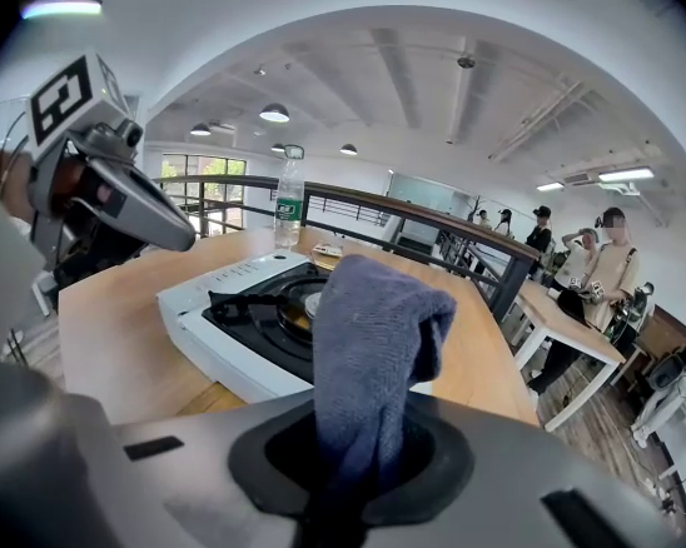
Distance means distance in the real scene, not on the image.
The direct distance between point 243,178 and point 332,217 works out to 5.16 meters.
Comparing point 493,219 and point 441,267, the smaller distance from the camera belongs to point 441,267.
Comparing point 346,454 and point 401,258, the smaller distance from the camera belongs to point 346,454.
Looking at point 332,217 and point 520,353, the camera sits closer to point 520,353.
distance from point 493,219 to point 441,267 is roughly 5.32 meters
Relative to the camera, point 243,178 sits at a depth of 1.26 meters.
